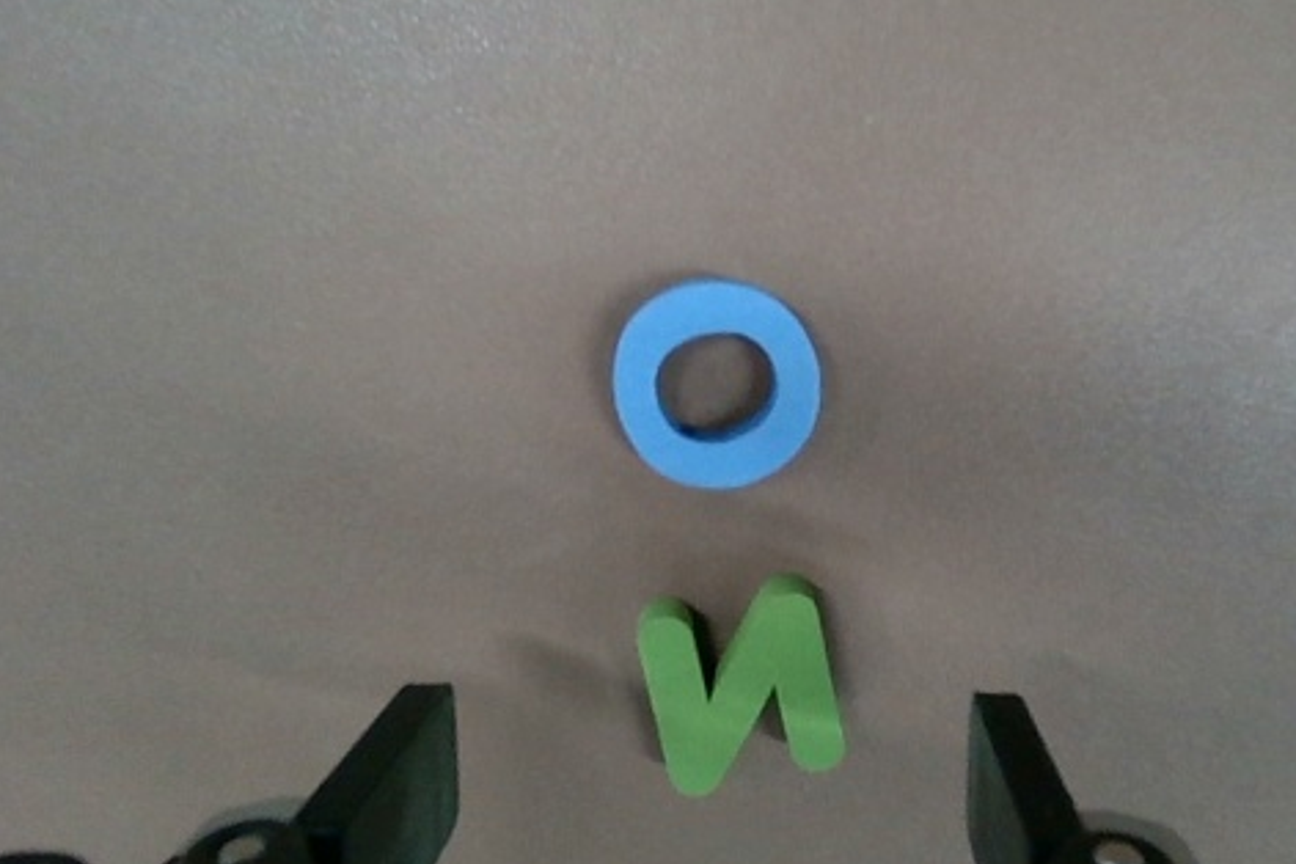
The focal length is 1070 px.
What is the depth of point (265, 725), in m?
0.181
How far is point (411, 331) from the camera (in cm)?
17.2
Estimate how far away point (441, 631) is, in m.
0.180
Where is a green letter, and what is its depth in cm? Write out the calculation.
Pixel: (774, 659)
Endpoints: (650, 703), (830, 666)
Size in the image = √((830 − 650)² + (703 − 666)²) = 184 px
Physical size ≈ 3.0 cm
Depth = focal length × physical size ÷ size in the image = 1070 × 3.0 ÷ 184 = 17.4 cm
